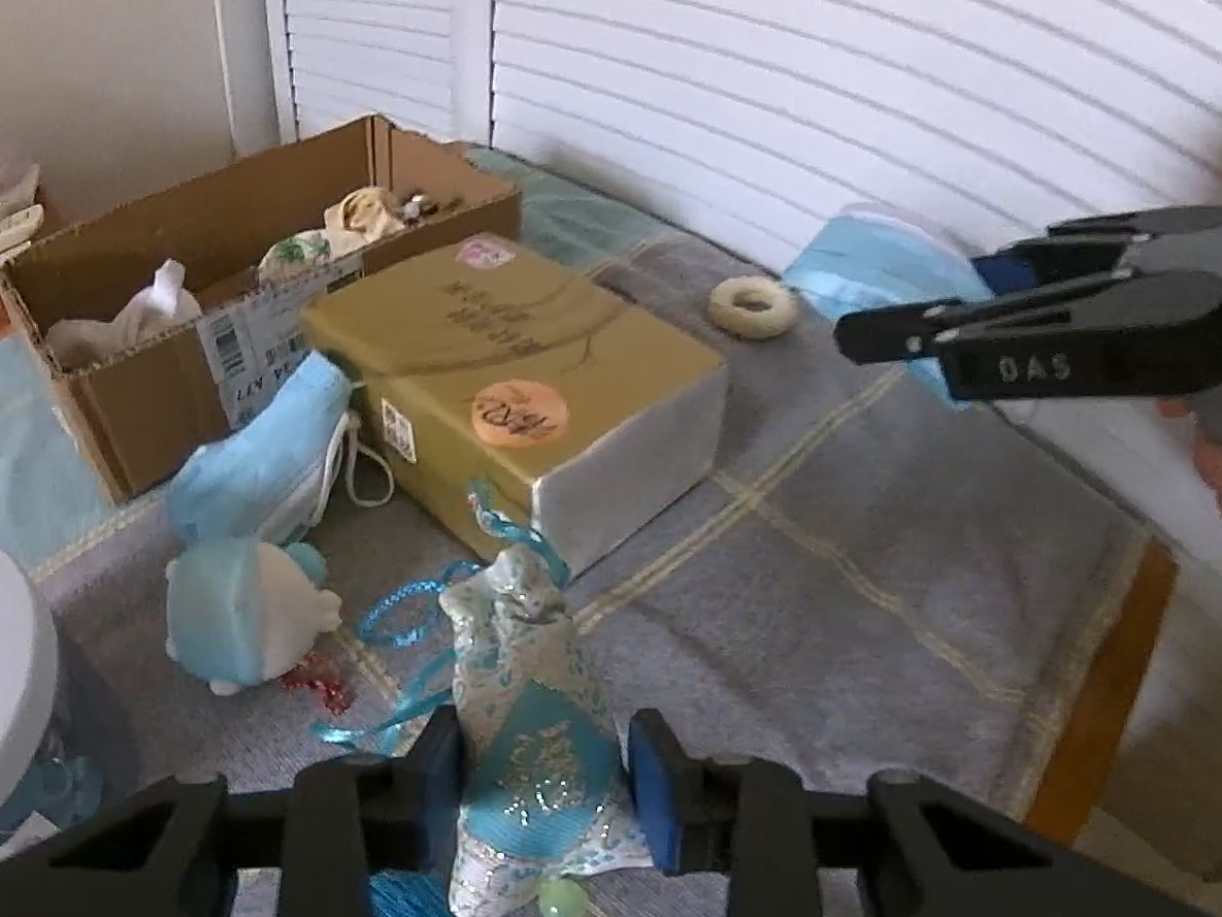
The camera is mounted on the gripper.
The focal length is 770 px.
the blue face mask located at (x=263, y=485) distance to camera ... 248 millimetres.
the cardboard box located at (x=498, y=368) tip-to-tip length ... 154 millimetres.
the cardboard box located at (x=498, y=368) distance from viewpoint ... 244 millimetres.
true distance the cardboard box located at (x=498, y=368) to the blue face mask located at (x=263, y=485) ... 89 millimetres.
